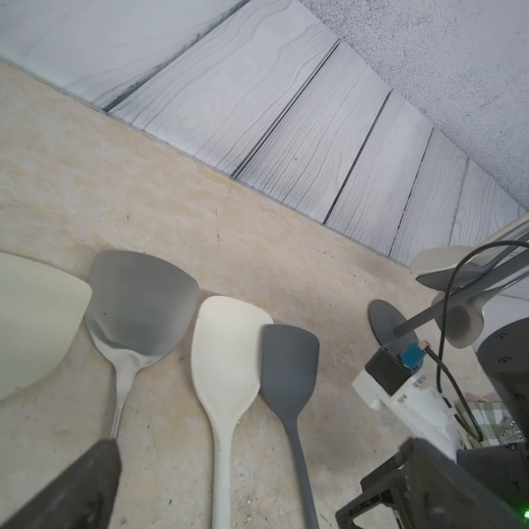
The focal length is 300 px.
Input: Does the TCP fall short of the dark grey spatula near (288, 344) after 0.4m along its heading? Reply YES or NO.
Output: NO
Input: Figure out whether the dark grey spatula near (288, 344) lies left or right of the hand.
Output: right
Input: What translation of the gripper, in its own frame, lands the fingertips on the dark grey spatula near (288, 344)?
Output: 0.042m to the right, then 0.136m down, then 0.221m forward
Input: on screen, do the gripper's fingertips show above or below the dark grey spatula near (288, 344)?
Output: below
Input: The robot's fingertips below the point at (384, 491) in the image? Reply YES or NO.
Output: NO
